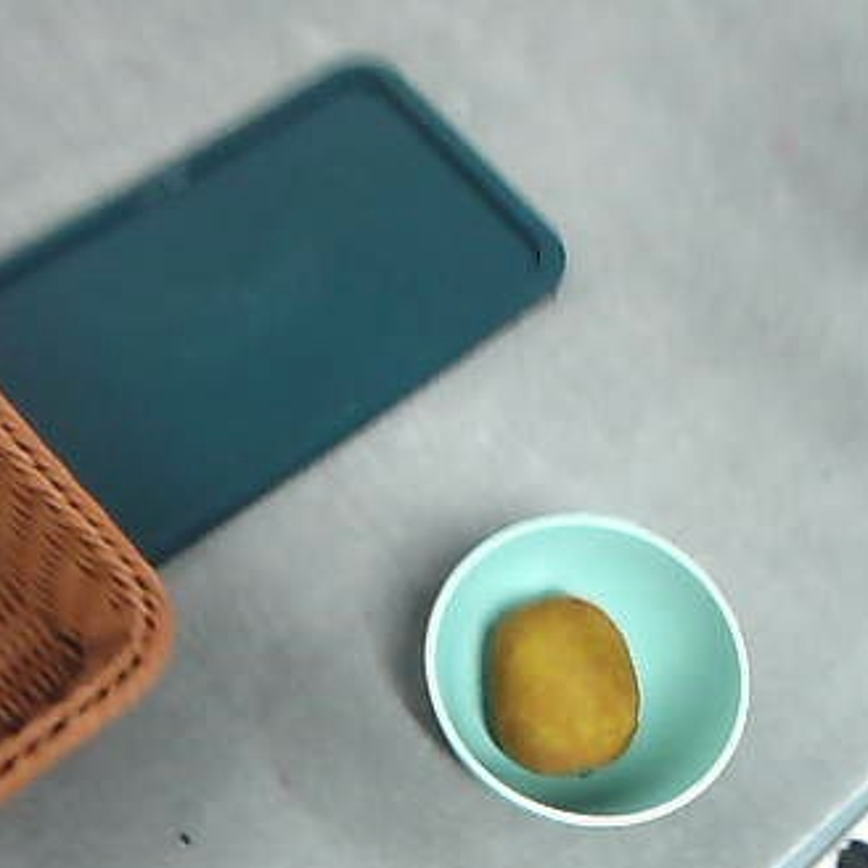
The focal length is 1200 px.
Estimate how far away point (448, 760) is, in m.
0.484
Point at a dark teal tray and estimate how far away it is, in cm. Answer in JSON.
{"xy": [231, 313], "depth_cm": 55.0}
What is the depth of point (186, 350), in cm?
54.0
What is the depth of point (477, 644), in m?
0.481
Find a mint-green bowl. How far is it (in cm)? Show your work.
Location: (673, 615)
Edge pixels: (586, 514), (586, 824)
Apparent size = 824 − 514 = 310 px
Physical size ≈ 11.8 cm
Depth = focal length × physical size / apparent size = 1200 × 11.8 / 310 = 45.7 cm
